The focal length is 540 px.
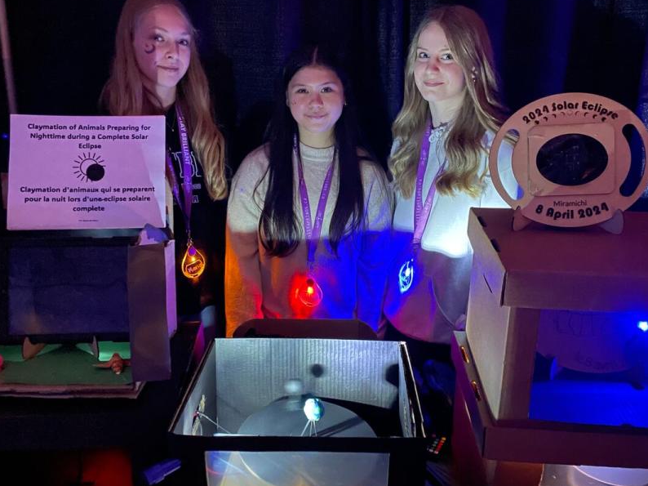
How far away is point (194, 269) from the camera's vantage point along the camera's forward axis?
1.60m

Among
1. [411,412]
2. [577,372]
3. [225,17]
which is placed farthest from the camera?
[225,17]

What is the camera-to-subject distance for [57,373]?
103cm

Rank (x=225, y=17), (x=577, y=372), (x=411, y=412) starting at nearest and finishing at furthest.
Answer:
(x=411, y=412) → (x=577, y=372) → (x=225, y=17)

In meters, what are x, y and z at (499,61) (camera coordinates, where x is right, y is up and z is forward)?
(0.49, 0.50, 1.51)

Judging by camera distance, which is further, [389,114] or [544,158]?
[389,114]

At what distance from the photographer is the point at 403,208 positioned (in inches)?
63.1

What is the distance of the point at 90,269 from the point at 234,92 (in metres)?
0.74

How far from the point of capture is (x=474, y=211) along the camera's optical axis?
3.66ft

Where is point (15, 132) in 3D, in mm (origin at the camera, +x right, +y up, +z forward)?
(-652, 233, 1139)

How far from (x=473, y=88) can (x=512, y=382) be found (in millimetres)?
859

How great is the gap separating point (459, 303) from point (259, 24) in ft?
3.21

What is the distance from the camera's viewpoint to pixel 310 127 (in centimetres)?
154

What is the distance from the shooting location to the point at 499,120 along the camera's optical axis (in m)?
1.48

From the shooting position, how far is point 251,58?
1.56 m

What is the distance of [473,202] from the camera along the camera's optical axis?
1513 mm

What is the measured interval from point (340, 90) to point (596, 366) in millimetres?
937

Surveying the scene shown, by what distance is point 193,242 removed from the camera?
1.60 m

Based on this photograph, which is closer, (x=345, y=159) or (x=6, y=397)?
(x=6, y=397)

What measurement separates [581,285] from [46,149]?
3.48ft

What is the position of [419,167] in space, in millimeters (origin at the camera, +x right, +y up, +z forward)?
(274, 217, 1566)

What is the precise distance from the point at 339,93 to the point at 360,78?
5.0 inches

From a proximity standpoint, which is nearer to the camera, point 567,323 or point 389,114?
point 567,323
